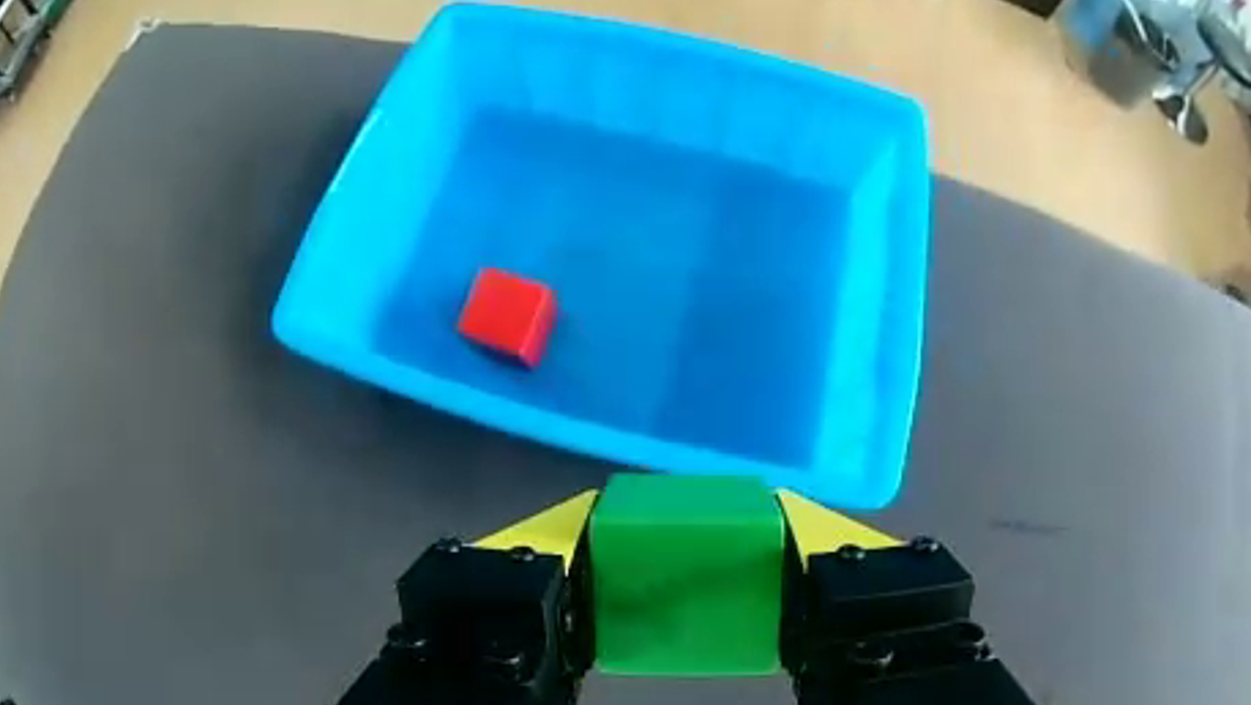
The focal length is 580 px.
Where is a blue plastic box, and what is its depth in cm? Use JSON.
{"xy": [717, 203], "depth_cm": 28.2}
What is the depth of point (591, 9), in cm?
126.8
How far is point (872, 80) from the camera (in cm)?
127.0
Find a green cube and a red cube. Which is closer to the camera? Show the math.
Green cube: pixel (686, 545), depth ≈ 9.1 cm
Red cube: pixel (509, 310), depth ≈ 22.0 cm
Depths: 9.1 < 22.0
Answer: green cube
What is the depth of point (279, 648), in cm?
17.7
